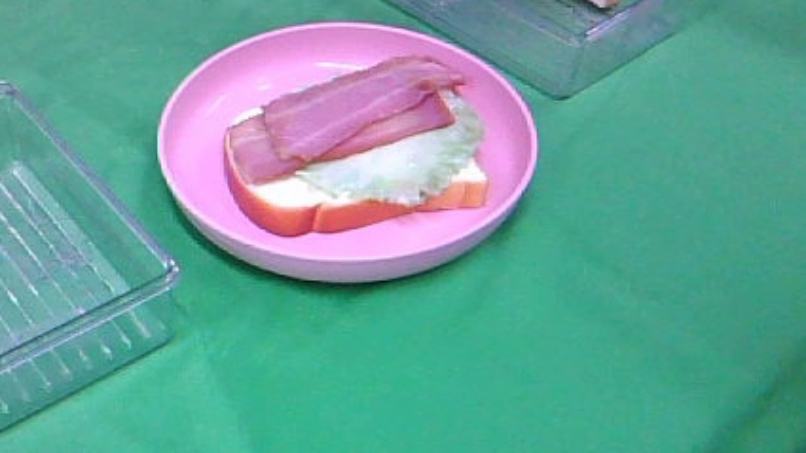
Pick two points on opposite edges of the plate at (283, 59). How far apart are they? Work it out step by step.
True span ≈ 20.7 cm
Edge pixels: (158, 152), (535, 152)
Span in pixels = 535 − 158 = 377 px
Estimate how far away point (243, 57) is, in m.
0.575
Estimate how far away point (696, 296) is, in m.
0.480
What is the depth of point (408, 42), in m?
0.580
